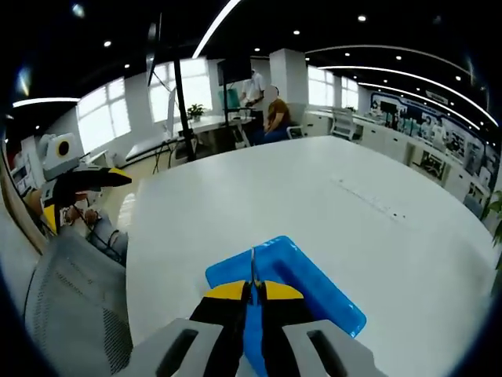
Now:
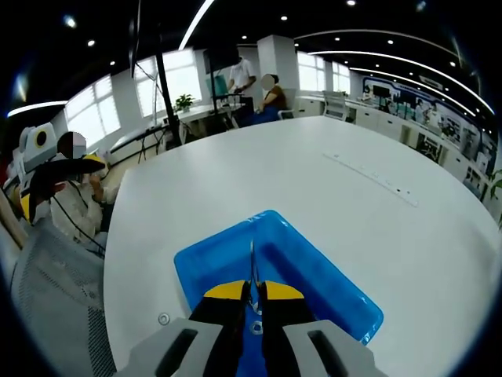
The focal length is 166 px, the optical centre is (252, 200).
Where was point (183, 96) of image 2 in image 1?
[194, 106]
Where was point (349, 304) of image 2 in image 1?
[340, 311]
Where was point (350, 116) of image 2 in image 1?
[357, 133]
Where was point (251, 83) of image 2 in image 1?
[262, 97]
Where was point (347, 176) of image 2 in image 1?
[349, 201]
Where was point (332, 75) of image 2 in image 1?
[341, 90]
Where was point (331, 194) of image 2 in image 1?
[333, 219]
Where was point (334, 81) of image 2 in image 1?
[343, 96]
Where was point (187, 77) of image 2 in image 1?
[200, 86]
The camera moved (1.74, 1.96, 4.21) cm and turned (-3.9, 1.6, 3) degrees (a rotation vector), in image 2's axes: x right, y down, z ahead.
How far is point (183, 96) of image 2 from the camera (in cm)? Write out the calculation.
Match in image 1: (194, 106)
Lens distortion: too large to triangulate
Depth by eye: about 226.7 cm
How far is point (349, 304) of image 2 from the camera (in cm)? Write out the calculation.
Match in image 1: (340, 311)
Lens distortion: too large to triangulate
Depth by eye: about 10.6 cm
